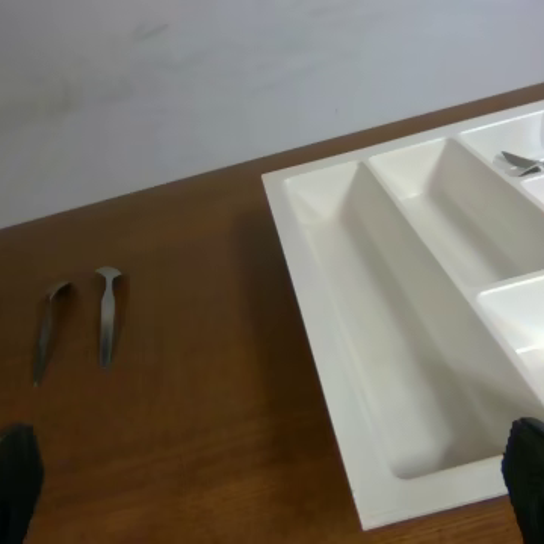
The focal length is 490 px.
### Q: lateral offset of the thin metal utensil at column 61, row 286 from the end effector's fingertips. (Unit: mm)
Left: 203 millimeters

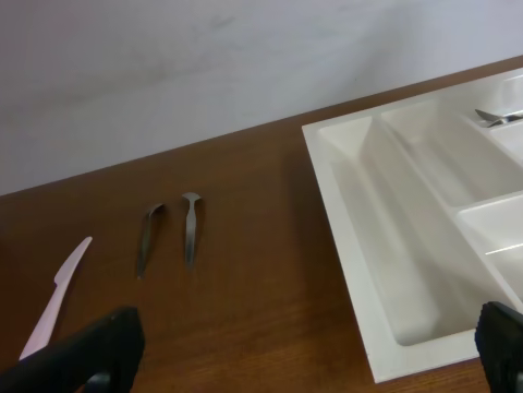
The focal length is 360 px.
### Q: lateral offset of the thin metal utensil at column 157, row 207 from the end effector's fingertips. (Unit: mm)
Left: 204 millimeters

